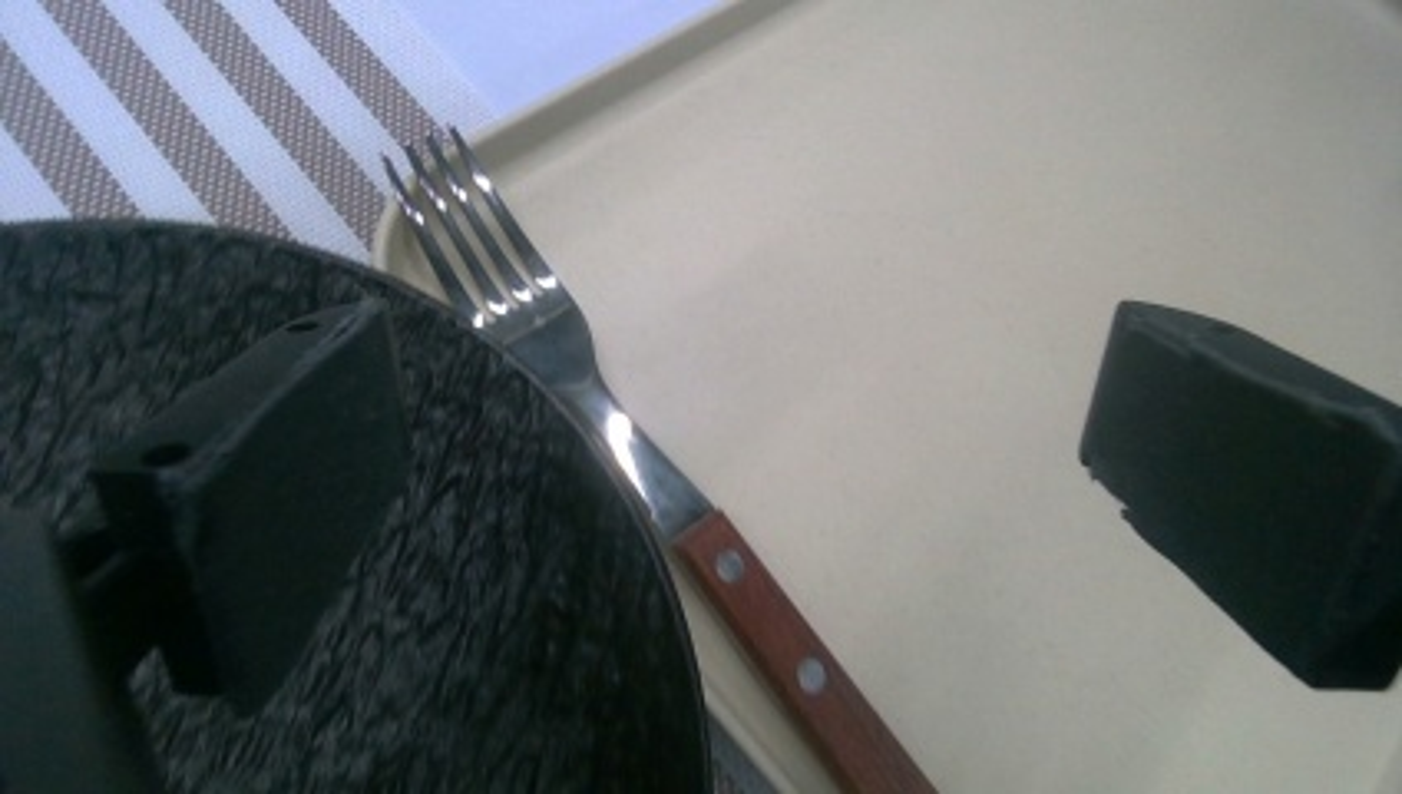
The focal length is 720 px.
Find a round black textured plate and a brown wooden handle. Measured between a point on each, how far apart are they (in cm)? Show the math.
Round black textured plate: at (494, 676), depth ≈ 13.2 cm
Brown wooden handle: at (867, 762), depth ≈ 14.1 cm
Difference across the image ≈ 7.4 cm
Depth difference = 14.1 − 13.2 = 0.9 cm
Straight-line distance = √(difference across the image² + depth difference²) = √(7.4² + 0.9²) = 7.5 cm
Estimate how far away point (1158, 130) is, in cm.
24.0
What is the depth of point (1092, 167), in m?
0.23
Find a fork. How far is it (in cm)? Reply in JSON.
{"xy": [504, 289], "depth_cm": 17.1}
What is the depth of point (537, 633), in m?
0.13
